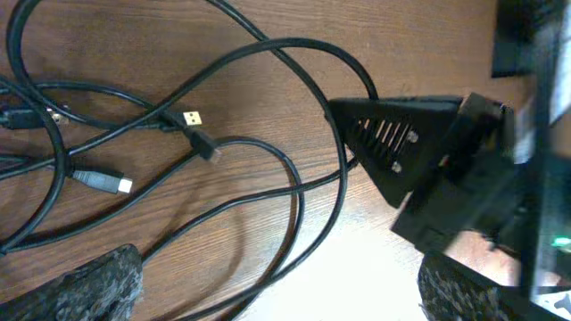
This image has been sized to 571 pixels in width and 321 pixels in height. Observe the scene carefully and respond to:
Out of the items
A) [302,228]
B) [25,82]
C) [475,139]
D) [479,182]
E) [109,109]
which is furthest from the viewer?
[302,228]

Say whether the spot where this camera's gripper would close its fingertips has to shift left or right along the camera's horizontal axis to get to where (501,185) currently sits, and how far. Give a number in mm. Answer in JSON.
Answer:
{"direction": "right", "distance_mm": 96}

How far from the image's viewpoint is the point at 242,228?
0.26m

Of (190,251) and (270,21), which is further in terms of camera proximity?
(270,21)

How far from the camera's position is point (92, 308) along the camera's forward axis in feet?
0.23

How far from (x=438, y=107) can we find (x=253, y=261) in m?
0.19

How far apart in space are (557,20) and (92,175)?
25.8 centimetres

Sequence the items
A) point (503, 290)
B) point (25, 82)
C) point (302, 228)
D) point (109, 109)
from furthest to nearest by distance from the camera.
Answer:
point (302, 228) > point (109, 109) > point (25, 82) > point (503, 290)

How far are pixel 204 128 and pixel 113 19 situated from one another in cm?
10.5

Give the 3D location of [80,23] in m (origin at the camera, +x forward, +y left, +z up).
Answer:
(0.204, 0.147, 0.098)

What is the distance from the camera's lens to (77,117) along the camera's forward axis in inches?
7.58

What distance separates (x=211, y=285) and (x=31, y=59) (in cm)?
20.6

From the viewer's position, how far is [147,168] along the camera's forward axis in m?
0.22

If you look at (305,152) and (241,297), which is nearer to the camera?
(241,297)

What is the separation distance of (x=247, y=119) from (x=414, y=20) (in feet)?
1.09

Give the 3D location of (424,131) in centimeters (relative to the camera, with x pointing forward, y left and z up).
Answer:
(15.4, -7.4, 1.6)

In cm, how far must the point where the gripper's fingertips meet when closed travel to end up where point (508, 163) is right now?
10.6

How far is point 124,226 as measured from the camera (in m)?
0.21

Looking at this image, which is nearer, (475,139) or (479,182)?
(479,182)

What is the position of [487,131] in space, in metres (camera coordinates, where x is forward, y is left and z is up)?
(0.148, -0.104, 0.015)

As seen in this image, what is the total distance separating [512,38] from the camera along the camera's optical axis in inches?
5.11

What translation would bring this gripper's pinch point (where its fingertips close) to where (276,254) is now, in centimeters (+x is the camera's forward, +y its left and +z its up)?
(17.7, 0.9, -5.4)

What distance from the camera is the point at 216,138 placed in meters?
0.25

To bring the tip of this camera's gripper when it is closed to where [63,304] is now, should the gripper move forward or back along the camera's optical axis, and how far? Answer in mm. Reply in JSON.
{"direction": "back", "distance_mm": 34}

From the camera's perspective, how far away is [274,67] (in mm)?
290

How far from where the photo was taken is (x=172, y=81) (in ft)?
0.77

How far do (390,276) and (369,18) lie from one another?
0.33 metres
